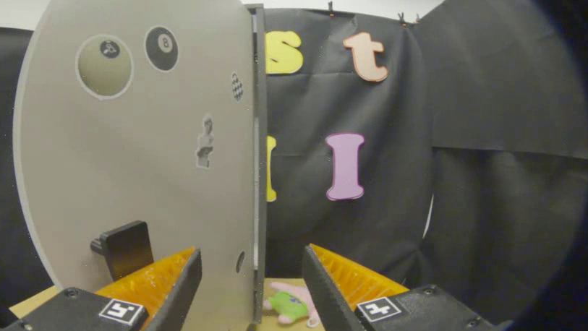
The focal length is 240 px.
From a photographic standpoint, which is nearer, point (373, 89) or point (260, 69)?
point (260, 69)

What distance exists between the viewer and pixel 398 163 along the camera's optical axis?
97.8 cm

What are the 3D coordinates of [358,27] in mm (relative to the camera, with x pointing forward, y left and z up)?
(902, -340, 721)

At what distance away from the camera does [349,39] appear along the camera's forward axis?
0.91m

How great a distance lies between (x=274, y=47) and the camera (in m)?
0.91

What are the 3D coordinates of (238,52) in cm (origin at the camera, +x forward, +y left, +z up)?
(32.8, 7.9, 20.6)

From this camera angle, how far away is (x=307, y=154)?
3.180 ft

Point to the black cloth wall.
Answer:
[461,112]

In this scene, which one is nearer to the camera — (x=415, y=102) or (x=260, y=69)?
(x=260, y=69)

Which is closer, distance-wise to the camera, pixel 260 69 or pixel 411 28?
pixel 260 69

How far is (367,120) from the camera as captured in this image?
950mm

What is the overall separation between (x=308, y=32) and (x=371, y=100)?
43.9 cm

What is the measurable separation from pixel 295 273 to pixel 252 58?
104.9 centimetres

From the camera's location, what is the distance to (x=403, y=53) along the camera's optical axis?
36.14 inches

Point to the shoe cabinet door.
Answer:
(135,171)

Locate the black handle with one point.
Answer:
(126, 248)

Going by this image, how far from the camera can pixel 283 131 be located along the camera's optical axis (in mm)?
960

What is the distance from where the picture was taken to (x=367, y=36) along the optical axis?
903 mm

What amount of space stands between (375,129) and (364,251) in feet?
2.09

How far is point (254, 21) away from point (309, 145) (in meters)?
0.64
